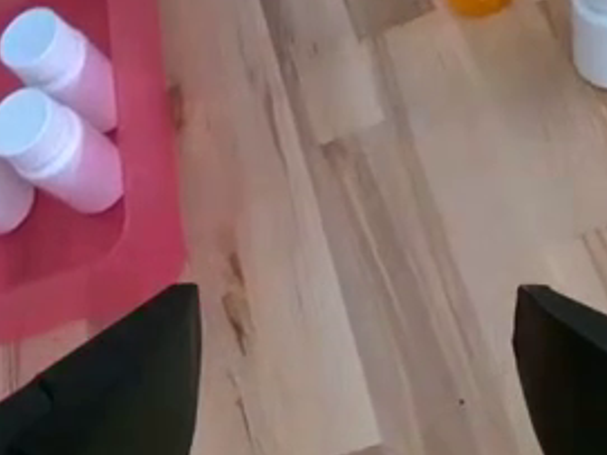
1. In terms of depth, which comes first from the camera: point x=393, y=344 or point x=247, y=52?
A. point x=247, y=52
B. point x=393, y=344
B. point x=393, y=344
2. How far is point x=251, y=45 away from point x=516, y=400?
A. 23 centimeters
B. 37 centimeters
A. 23 centimeters
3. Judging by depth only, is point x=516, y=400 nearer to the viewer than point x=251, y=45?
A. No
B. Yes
B. Yes
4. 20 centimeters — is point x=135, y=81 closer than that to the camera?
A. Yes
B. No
B. No
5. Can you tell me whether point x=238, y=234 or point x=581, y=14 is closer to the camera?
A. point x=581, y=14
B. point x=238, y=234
A. point x=581, y=14
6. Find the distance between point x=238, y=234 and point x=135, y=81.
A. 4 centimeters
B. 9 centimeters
B. 9 centimeters
